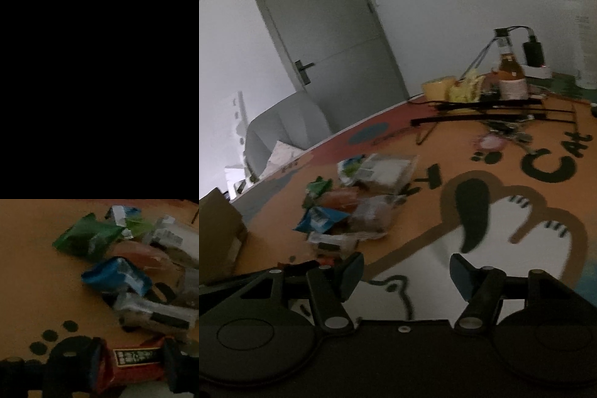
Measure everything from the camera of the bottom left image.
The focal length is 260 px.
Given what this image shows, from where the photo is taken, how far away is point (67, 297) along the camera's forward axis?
21.5 cm

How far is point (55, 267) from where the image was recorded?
0.241m

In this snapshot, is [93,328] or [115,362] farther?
[93,328]

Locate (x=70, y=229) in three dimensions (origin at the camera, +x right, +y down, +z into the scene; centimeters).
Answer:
(-3.0, -6.8, 24.8)

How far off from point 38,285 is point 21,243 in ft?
0.225

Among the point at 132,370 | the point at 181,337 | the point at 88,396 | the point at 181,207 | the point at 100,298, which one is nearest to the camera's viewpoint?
the point at 132,370

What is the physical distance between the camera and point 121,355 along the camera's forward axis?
132 mm

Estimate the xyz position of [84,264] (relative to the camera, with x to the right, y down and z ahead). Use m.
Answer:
(-0.015, -0.033, 0.247)

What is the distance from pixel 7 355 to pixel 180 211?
318mm

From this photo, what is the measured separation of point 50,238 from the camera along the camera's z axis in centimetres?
27.3

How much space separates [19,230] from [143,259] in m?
0.149

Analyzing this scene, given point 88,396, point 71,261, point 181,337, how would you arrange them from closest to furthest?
point 88,396 < point 181,337 < point 71,261

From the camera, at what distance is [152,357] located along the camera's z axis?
13.3 centimetres

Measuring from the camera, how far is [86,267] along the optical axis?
244mm

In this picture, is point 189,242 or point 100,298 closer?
point 100,298

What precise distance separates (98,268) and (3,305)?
0.085 m

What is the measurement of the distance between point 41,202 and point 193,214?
8.97 inches

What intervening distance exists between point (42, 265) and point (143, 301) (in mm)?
107

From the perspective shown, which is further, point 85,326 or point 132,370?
point 85,326

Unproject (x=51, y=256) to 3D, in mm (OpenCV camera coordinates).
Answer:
(-48, -41, 251)

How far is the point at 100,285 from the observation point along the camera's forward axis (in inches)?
7.91

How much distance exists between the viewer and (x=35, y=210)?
31.6 cm

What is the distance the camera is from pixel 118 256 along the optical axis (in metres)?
0.206
